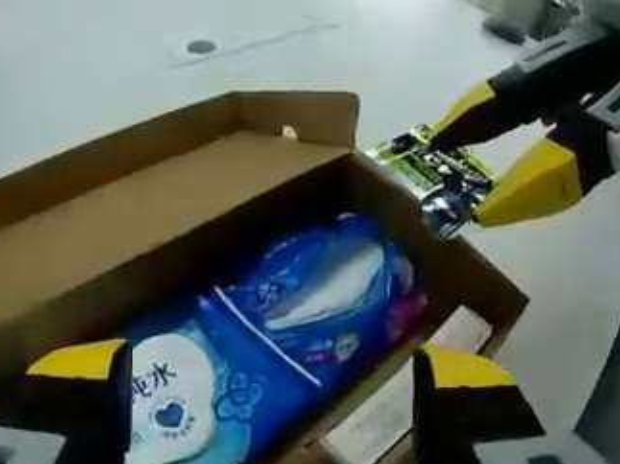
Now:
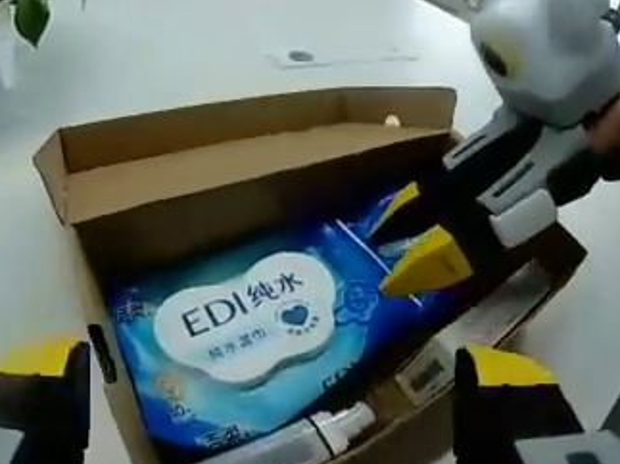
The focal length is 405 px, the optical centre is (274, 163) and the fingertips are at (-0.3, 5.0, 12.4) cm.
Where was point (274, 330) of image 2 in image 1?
[149, 434]
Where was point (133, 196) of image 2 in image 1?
out of view
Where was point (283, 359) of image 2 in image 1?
out of view
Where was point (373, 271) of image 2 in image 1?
[258, 351]
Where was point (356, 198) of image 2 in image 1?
[241, 253]
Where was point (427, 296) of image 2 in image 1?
[326, 370]
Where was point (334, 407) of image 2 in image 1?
out of view
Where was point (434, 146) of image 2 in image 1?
[334, 173]
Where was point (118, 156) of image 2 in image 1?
[0, 222]
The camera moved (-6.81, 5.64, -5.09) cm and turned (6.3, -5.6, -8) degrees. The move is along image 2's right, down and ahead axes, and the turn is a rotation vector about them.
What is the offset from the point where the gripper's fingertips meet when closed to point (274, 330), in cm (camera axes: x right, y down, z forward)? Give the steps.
In image 1: (149, 434)
Lens distortion: too large to triangulate
Estimated depth ≈ 20.9 cm
Right of the camera ≈ 0.0 cm
Down from the camera ≈ 9.2 cm
From the fingertips = (right, down, depth) - fingertips = (0.0, 9.2, 20.9) - (-0.3, 5.0, 12.4) = (0.3, 4.2, 8.5) cm
Would the fingertips close on that exact spot? no
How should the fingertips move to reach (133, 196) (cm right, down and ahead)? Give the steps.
In image 1: out of view, so can't triangulate
Estimated depth ≈ 22.4 cm
Right of the camera ≈ -8.2 cm
Down from the camera ≈ 1.9 cm
From the fingertips = (right, down, depth) - fingertips = (-8.2, 1.9, 22.4) - (-0.3, 5.0, 12.4) = (-7.9, -3.1, 10.0) cm
Would the fingertips close on that exact spot? no
